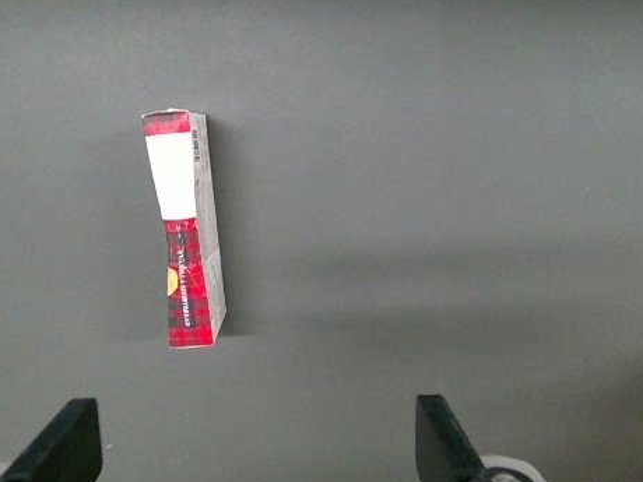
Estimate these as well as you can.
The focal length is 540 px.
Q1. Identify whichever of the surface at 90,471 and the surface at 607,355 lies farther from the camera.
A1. surface at 607,355

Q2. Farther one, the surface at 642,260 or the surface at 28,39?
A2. surface at 642,260

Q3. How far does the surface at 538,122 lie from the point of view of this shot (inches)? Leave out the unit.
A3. 20.7

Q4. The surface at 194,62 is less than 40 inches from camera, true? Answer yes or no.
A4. Yes.

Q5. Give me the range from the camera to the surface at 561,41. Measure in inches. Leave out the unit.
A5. 20.2

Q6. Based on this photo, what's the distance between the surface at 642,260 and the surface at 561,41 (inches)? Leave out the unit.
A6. 9.3

